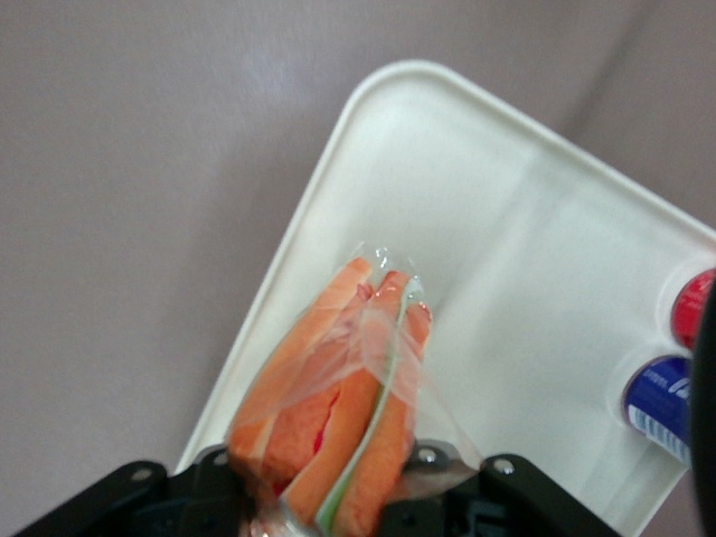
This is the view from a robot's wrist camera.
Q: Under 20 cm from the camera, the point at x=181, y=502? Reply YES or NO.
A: YES
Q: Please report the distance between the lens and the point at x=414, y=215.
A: 20.6 cm
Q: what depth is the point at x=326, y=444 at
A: 10.1 cm
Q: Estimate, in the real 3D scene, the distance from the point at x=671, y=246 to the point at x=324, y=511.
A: 22.5 cm
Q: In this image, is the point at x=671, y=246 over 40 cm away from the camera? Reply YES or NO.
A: NO
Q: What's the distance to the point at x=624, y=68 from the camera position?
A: 20.3 cm
